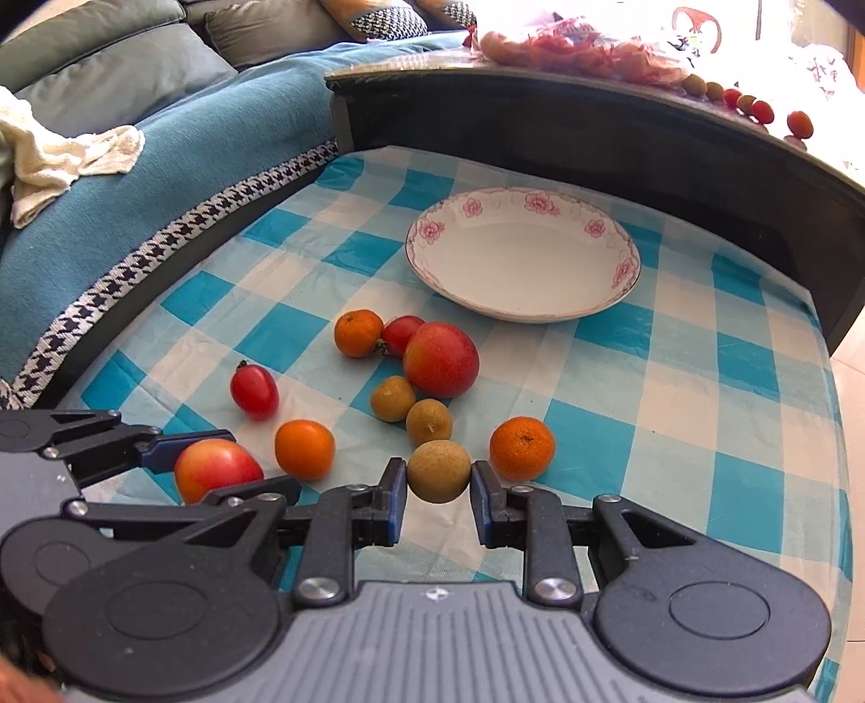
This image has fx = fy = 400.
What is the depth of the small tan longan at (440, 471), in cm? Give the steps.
Actual size: about 2.2 cm
Opposite edges: (440, 439), (440, 503)
Size in the image = 503 - 439 = 64 px
Depth = focal length * actual size / size in the image = 400 * 2.2 / 64 = 13.8 cm
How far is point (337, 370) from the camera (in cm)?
26.7
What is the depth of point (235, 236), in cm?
37.3
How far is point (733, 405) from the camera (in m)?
0.220
